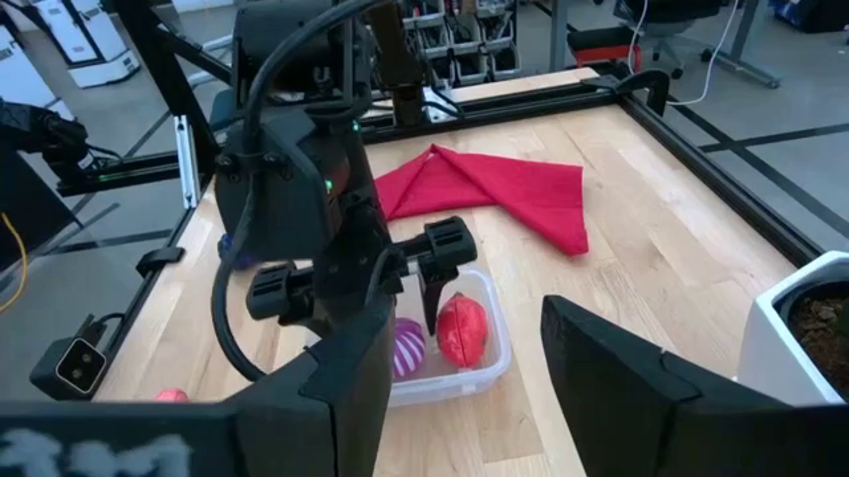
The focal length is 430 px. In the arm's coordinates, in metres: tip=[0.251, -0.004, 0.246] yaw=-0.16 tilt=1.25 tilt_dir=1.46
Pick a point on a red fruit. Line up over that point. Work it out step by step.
Red fruit: at (460, 319)
Going straight down, the gripper lands: below the image
Offset right in the image ≈ -0.013 m
Offset up in the image ≈ 0.173 m
Image right, in the arm's axes = (cos(yaw), sin(yaw)) = (cos(-0.16), sin(-0.16)) = (0.987, -0.159)
Image up, in the arm's axes = (-sin(yaw), cos(yaw)) = (0.159, 0.987)
Move = offset right · image right + offset up · image up = -0.013 · (0.987, -0.159) + 0.173 · (0.159, 0.987) = (0.015, 0.173) m
Target = tip + move = (0.251, -0.004) + (0.015, 0.173) = (0.266, 0.169) m
Length of the move = √(0.015² + 0.173²) = 0.174 m
Lined up already (within 0.02 m)? 0.174 ≥ 0.02, so no
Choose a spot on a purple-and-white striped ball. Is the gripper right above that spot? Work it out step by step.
Purple-and-white striped ball: at (407, 357)
Going straight down, the gripper lands: below the image
Offset right in the image ≈ -0.061 m
Offset up in the image ≈ 0.147 m
Image right, in the arm's axes = (cos(yaw), sin(yaw)) = (cos(-0.16), sin(-0.16)) = (0.987, -0.159)
Image up, in the arm's axes = (-sin(yaw), cos(yaw)) = (0.159, 0.987)
Move = offset right · image right + offset up · image up = -0.061 · (0.987, -0.159) + 0.147 · (0.159, 0.987) = (-0.037, 0.155) m
Target = tip + move = (0.251, -0.004) + (-0.037, 0.155) = (0.214, 0.151) m
Length of the move = √((-0.037)² + 0.155²) = 0.159 m
Lined up (within 0.02 m)? 0.159 ≥ 0.02, so no
